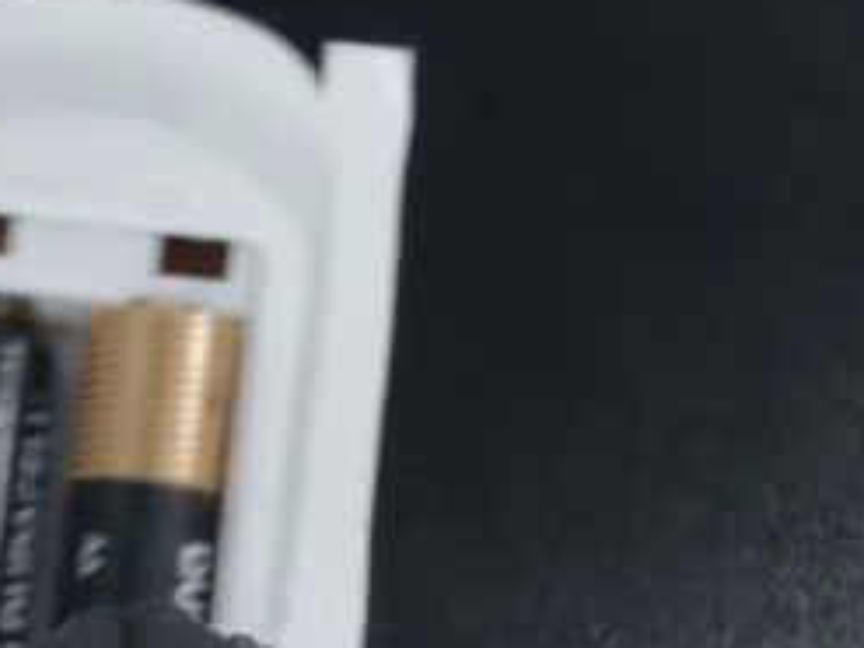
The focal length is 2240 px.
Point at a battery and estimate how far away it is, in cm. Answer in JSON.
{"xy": [155, 366], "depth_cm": 19.5}
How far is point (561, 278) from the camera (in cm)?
22.6
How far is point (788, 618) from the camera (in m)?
0.220
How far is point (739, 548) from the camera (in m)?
0.221
